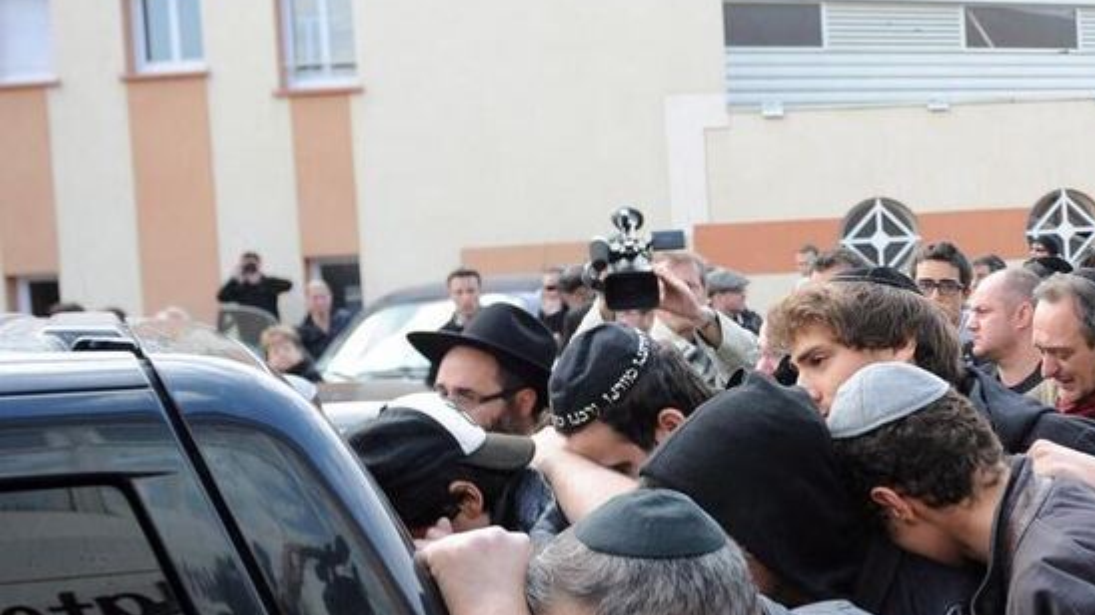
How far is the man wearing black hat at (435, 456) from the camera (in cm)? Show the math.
Endpoints: (347, 441), (532, 441)
Actual span ≈ 32.3 cm
Span in pixels = 532 - 347 = 185 px
Focal length ≈ 1450 px
Depth = focal length * actual span / span in pixels = 1450 * 32.3 / 185 = 253.2 cm
